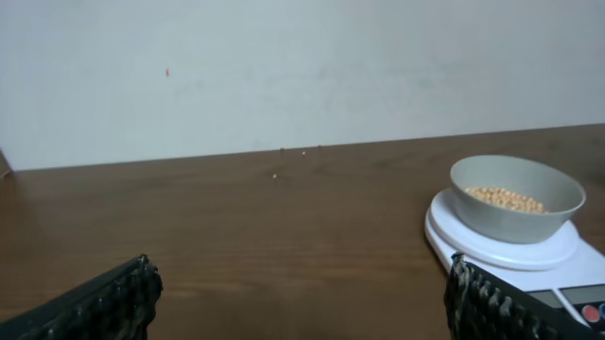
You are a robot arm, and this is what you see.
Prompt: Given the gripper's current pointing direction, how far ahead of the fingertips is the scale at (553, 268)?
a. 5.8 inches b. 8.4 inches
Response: a. 5.8 inches

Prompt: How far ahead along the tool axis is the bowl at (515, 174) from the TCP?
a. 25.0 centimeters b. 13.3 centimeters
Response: a. 25.0 centimeters

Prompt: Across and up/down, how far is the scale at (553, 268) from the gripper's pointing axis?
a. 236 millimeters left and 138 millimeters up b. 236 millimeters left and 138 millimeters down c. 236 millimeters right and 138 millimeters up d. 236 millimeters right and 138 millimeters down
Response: d. 236 millimeters right and 138 millimeters down

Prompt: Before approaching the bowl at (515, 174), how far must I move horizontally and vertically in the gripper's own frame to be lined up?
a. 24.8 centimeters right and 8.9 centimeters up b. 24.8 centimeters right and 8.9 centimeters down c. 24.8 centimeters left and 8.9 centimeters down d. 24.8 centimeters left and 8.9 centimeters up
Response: b. 24.8 centimeters right and 8.9 centimeters down

